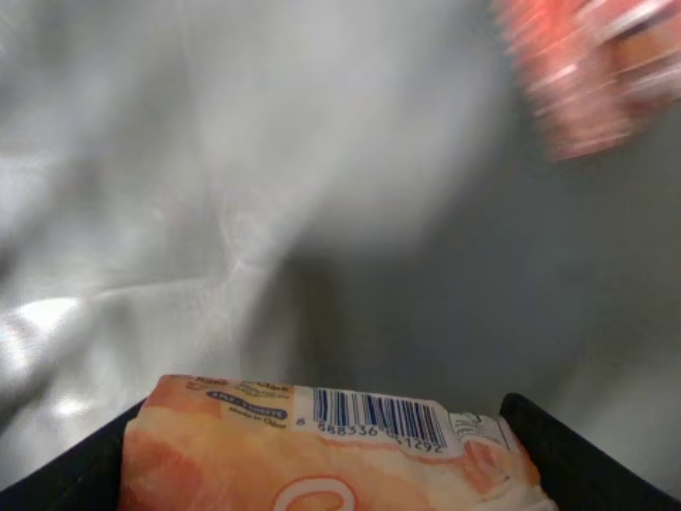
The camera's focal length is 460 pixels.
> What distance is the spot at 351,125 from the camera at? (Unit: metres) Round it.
About 0.11 metres.
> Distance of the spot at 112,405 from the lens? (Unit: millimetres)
Depth: 119 millimetres.
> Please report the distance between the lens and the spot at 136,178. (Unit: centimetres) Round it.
Its depth is about 11 centimetres.
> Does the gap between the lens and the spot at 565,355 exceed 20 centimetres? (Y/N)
N.
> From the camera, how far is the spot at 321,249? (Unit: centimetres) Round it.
Depth: 11 centimetres.
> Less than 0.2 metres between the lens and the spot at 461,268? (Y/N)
Y.
